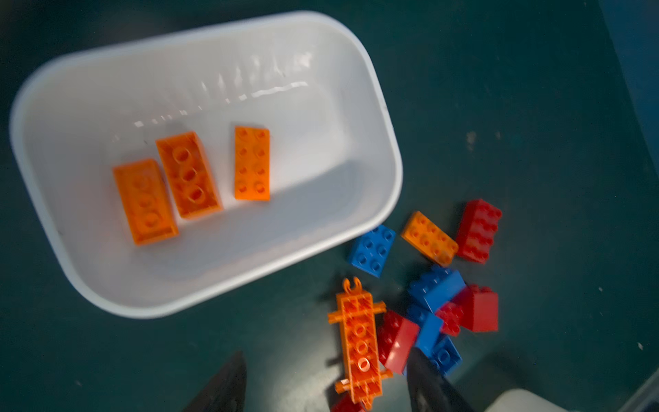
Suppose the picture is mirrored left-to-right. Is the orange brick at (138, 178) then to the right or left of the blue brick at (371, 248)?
right

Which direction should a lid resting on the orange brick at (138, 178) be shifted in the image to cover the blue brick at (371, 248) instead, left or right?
right

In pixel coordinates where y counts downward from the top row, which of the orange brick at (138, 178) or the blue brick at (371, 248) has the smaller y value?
the orange brick

